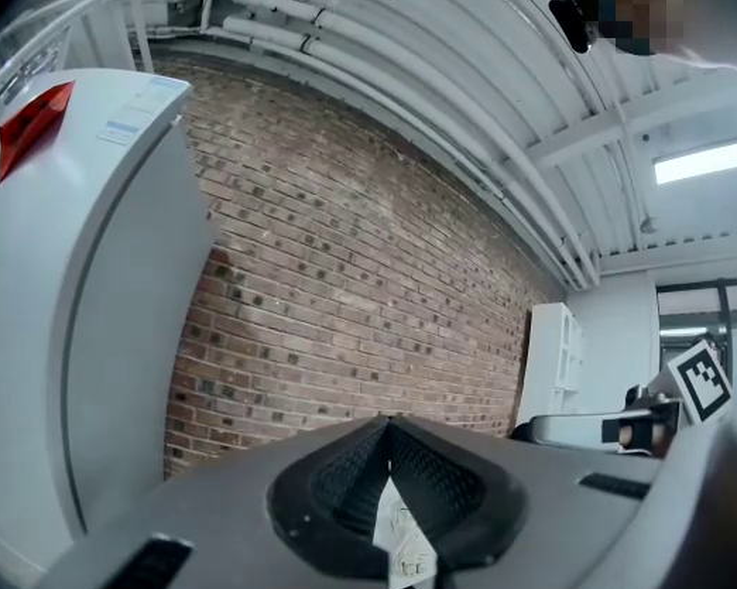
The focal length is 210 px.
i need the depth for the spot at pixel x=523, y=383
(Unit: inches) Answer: 56.3 inches.
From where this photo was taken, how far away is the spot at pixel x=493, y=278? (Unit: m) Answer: 1.361 meters.
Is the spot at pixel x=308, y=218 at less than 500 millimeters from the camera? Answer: No.
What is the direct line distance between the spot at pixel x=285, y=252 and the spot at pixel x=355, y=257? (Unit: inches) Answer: 11.4 inches.
